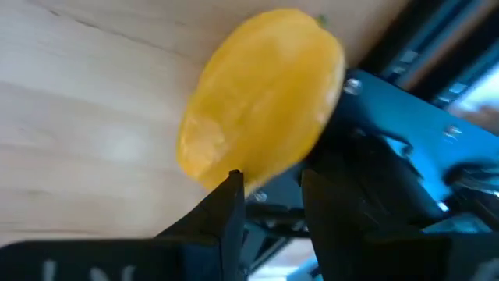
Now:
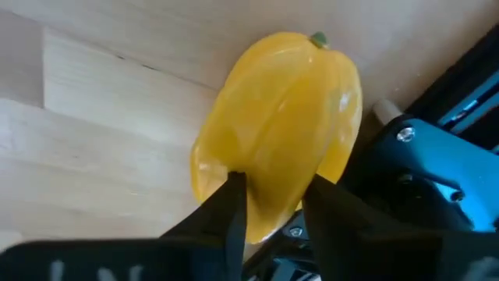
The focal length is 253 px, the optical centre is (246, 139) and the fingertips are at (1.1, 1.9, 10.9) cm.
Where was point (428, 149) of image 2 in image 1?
[376, 103]
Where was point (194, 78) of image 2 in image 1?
[139, 36]
